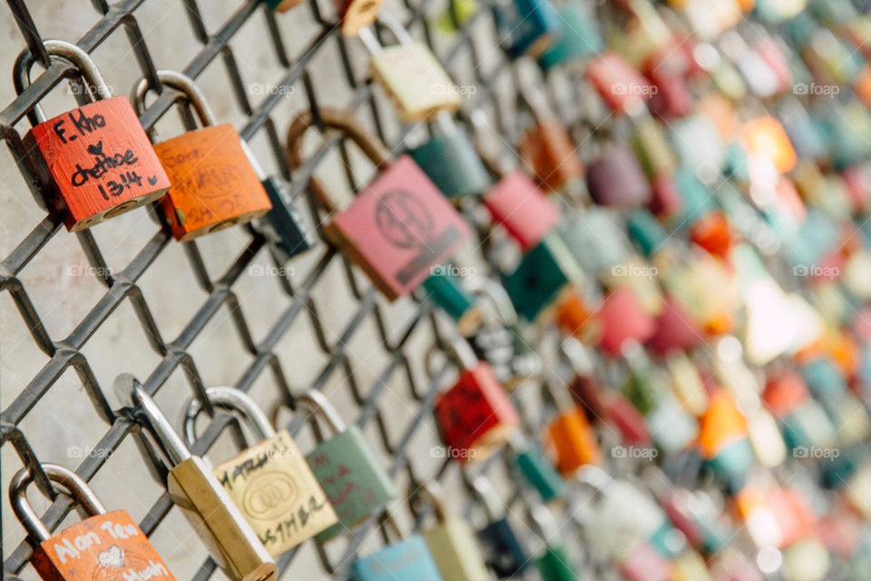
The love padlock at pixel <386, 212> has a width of 1.7 in.
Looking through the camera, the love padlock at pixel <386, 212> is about 22.0 in away.
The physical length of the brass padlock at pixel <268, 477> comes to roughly 2.5 in.
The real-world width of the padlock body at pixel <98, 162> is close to 1.6 in.
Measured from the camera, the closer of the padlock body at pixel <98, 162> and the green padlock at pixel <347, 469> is the padlock body.
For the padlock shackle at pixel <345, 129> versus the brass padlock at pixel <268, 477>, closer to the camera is the brass padlock.
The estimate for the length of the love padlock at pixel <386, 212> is 3.1 in.
